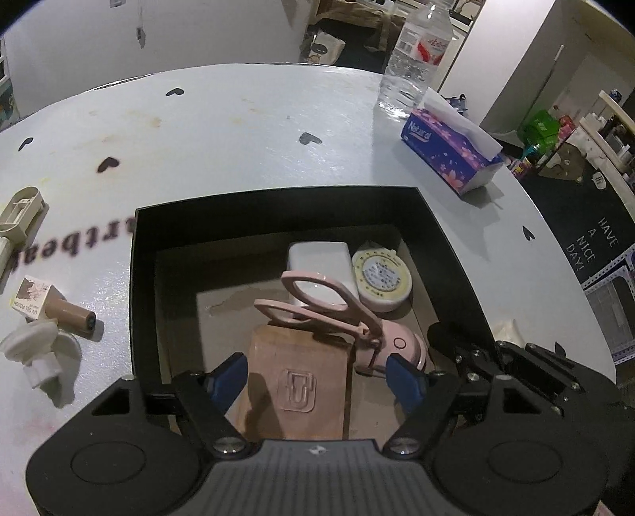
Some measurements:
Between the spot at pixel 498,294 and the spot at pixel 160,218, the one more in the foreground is the spot at pixel 160,218.
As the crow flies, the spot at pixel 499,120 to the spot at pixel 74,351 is 1895 millimeters.
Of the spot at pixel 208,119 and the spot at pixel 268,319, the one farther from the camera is the spot at pixel 208,119.
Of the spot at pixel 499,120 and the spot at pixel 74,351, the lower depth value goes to the spot at pixel 74,351.
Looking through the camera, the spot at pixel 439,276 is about 198 millimeters away.
